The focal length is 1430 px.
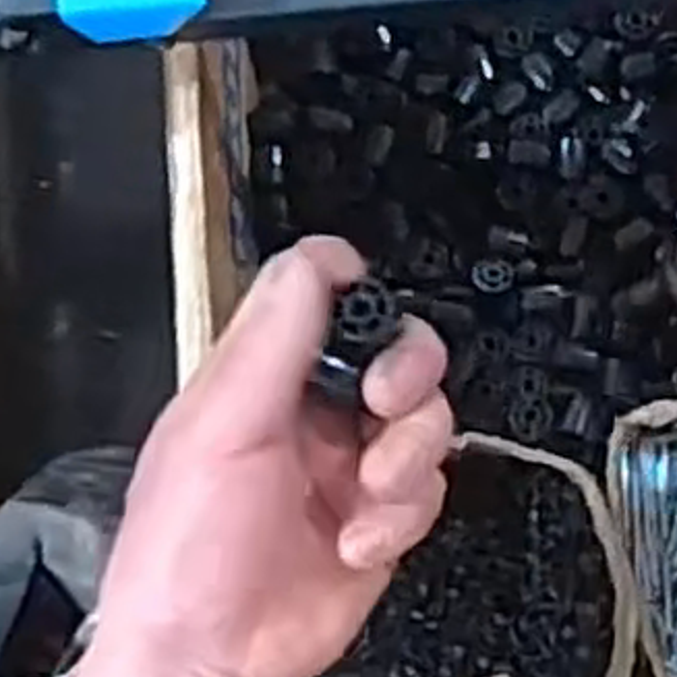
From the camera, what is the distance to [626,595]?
66.2 centimetres

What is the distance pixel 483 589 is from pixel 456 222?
7.24 inches

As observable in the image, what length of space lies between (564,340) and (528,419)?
0.046m

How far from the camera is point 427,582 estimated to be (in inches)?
27.96

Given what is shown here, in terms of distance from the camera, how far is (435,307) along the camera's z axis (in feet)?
2.360

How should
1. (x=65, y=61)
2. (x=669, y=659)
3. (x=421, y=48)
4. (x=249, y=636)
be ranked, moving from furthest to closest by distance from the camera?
(x=65, y=61), (x=421, y=48), (x=669, y=659), (x=249, y=636)

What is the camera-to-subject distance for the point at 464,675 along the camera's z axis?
68.9 centimetres

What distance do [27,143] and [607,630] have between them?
0.441m

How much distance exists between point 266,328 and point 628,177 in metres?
0.334

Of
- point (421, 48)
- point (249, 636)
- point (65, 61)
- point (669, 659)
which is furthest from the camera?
point (65, 61)

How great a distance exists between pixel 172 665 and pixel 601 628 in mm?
287

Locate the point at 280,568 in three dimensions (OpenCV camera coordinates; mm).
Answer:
(-18, 72, 461)

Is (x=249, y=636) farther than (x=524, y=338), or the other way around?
(x=524, y=338)

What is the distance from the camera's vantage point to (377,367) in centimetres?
46.7

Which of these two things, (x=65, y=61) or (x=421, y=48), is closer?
(x=421, y=48)

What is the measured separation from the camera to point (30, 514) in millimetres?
615

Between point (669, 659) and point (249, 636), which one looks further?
point (669, 659)

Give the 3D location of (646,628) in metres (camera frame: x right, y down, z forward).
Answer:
(0.145, 0.136, 0.669)

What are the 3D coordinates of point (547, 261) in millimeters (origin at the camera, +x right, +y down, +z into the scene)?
(108, -39, 728)

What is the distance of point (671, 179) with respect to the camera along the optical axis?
715mm

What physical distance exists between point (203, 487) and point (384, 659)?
279 millimetres

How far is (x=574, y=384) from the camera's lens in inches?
28.12

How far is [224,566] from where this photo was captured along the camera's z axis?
45.5 cm
